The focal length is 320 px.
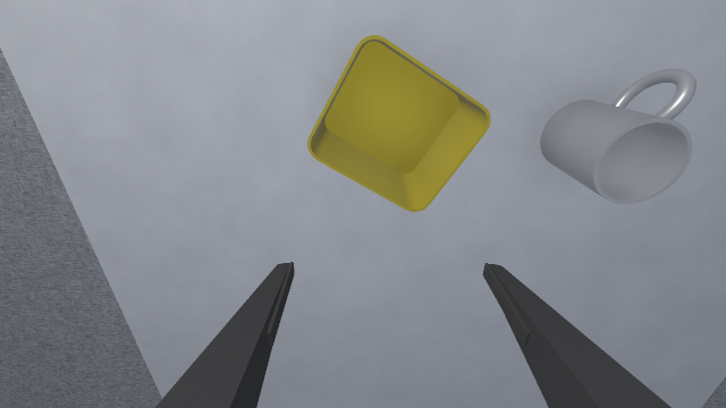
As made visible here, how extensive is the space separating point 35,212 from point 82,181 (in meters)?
1.32

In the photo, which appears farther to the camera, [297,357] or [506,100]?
[297,357]

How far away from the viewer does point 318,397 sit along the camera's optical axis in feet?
1.66

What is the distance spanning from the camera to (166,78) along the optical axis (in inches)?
11.61

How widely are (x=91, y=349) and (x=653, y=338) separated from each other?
7.152ft

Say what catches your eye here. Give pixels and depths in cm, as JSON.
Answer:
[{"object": "bin", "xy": [396, 125], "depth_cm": 30.6}, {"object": "mug", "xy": [634, 152], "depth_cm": 27.6}]

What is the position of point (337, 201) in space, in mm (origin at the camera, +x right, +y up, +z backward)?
(-28, 3, -348)

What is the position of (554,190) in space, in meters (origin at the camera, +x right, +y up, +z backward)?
(0.204, 0.014, -0.336)

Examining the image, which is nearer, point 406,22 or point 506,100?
point 406,22

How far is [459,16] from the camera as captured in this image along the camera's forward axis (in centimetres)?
26.7

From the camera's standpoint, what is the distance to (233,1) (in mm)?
266

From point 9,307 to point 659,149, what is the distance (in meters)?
2.30

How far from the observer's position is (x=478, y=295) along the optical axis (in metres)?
0.40

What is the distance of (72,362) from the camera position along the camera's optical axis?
1635 millimetres

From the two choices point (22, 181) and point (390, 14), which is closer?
point (390, 14)

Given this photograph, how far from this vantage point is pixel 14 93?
40.75 inches

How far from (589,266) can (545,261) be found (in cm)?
5.5

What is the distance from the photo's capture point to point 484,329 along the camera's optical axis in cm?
42.9
